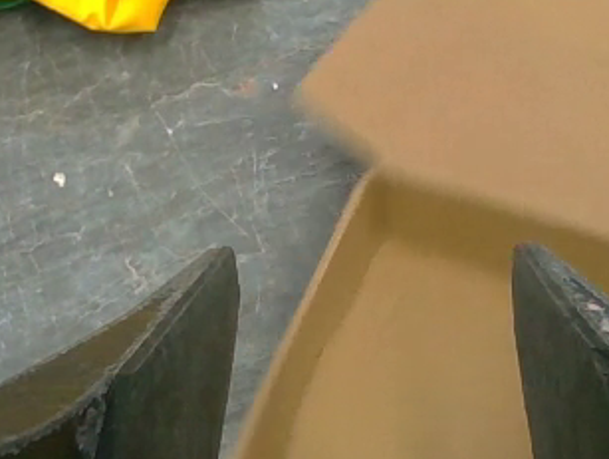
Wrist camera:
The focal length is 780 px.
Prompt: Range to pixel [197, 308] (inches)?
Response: 4.6 in.

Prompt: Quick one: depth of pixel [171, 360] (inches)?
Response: 4.1 in.

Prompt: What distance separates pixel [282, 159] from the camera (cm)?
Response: 47.2 cm.

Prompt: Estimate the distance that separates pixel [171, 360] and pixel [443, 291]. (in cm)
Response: 32.3 cm.

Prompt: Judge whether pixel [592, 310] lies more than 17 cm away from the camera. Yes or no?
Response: No.

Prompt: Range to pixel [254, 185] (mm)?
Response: 465 mm.

